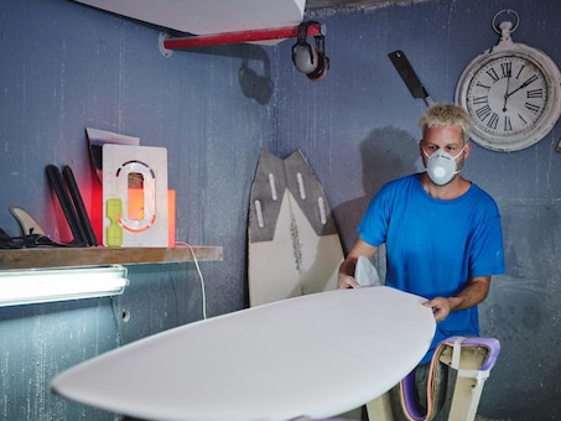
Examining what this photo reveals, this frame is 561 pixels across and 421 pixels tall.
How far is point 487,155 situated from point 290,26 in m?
1.49

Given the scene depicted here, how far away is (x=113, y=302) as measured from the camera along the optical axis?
9.53 feet

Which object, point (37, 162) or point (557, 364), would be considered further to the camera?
point (557, 364)

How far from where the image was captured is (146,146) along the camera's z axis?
294 cm

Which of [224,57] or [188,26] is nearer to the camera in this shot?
[188,26]

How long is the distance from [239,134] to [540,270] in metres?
1.94

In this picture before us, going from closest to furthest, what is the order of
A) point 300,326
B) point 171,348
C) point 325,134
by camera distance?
1. point 171,348
2. point 300,326
3. point 325,134

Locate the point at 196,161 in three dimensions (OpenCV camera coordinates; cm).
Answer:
(-45, -26, 351)

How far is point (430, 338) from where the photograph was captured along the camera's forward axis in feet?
6.00

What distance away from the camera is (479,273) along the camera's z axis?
2.71m

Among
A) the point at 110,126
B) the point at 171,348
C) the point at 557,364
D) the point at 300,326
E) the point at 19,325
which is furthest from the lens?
the point at 557,364

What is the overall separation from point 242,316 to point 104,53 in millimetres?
1676

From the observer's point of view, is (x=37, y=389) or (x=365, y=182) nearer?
(x=37, y=389)

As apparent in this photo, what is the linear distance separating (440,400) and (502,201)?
168 centimetres

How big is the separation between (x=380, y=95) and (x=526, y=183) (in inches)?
41.7

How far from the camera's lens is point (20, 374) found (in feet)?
7.95

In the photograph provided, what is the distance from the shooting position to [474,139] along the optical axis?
3.77 metres

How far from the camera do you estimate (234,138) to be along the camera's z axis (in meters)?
3.87

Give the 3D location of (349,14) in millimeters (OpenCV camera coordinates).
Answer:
(452, -1276, 4201)

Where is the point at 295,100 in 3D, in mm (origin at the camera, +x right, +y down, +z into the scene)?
(101, -739, 4361)

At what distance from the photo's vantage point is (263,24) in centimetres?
303

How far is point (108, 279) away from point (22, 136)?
63cm

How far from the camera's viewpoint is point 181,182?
11.1 ft
